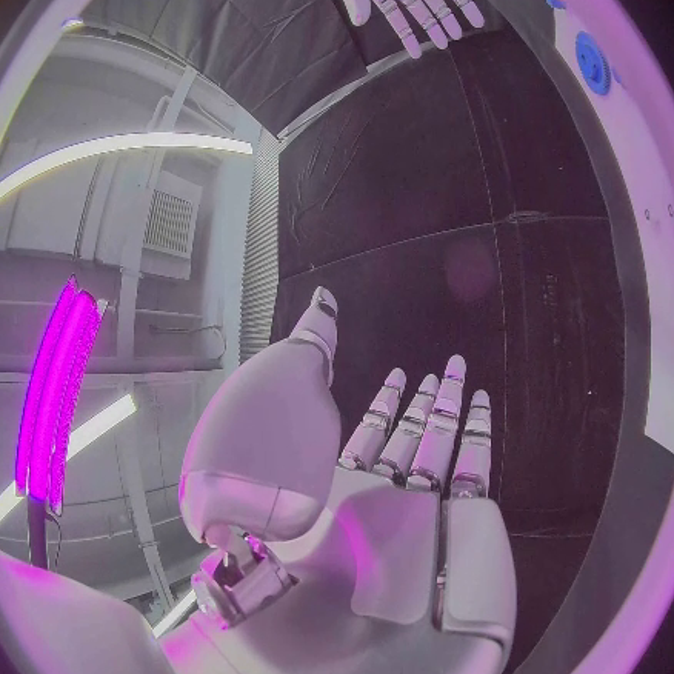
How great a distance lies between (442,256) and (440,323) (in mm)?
169

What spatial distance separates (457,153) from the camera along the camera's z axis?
0.524 metres

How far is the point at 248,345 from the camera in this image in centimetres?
135.8

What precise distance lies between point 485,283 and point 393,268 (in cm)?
30.1

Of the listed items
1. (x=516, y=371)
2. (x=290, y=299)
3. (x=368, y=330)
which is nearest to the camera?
(x=516, y=371)

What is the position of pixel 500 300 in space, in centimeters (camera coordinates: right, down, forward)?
(46.1, -8.6, 47.8)

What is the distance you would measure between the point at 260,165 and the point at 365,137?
1006 mm

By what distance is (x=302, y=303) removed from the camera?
96.6 cm

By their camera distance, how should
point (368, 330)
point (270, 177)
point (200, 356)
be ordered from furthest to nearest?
1. point (200, 356)
2. point (270, 177)
3. point (368, 330)

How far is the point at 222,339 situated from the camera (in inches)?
62.20

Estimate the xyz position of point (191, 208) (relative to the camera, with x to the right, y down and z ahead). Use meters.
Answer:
(-1.397, -1.021, 1.581)

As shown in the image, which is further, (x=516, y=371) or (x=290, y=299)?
(x=290, y=299)

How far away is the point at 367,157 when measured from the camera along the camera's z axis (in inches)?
29.32

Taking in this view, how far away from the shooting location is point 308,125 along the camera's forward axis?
99.4 cm

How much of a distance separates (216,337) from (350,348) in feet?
4.488

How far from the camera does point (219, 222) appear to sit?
1.614 meters

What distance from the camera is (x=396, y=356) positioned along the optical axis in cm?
66.9

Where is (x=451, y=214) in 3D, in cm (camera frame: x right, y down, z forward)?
(35.8, -30.8, 55.4)

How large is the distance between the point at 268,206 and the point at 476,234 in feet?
3.955

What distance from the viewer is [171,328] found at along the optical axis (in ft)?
5.008

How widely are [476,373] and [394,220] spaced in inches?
18.89

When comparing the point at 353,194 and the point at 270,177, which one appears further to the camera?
the point at 270,177

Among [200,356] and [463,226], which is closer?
[463,226]
